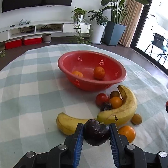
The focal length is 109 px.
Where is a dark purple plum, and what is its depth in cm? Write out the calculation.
Pixel: (96, 135)
Endpoints: (83, 128), (108, 138)
Span in pixels = sqrt((108 - 83)**2 + (138 - 128)**2) = 27 px
True span ~ 2.8 cm
Depth = focal length * true span / span in pixels = 109 * 2.8 / 27 = 11.3 cm
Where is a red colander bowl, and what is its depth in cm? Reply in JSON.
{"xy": [117, 79], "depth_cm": 25.1}
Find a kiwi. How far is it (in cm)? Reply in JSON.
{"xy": [114, 94], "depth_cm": 25.9}
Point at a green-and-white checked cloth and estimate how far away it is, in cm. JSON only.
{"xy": [20, 99], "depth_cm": 22.1}
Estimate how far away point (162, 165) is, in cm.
5.1
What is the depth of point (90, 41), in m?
1.892
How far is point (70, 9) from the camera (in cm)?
152.6
